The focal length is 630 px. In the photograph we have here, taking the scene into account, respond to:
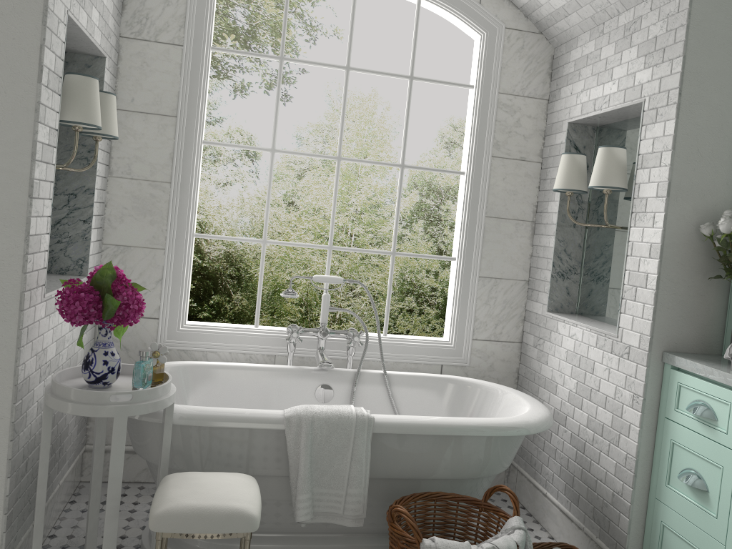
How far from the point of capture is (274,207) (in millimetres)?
8634

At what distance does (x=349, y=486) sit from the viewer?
2.56m

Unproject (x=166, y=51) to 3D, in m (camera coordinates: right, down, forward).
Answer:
(-1.08, -1.06, 3.43)

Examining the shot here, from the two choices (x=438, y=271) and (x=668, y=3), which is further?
(x=438, y=271)

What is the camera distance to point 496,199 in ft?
12.6

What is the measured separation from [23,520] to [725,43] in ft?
11.4

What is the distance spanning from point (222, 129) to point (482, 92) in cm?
538

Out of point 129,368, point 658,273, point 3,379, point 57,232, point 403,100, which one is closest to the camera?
point 3,379

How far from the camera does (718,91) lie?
2.72 m

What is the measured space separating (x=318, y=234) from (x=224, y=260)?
1.32m

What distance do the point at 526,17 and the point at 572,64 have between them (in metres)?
0.45

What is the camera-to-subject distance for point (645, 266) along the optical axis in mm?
2805

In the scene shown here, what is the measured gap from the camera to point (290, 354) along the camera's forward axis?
348 cm

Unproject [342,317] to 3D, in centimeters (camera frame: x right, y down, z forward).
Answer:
(-34, 97, 889)

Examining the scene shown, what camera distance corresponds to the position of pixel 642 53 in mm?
2968

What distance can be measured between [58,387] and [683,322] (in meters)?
2.51

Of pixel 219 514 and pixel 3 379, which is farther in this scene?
pixel 3 379

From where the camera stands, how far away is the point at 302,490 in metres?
2.45

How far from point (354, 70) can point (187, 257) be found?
1427 mm

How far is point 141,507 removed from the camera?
128 inches

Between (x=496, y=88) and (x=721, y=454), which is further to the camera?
(x=496, y=88)

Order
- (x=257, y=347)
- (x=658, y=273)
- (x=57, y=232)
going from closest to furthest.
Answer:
1. (x=658, y=273)
2. (x=57, y=232)
3. (x=257, y=347)

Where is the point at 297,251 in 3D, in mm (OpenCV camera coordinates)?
(-940, 57, 8722)
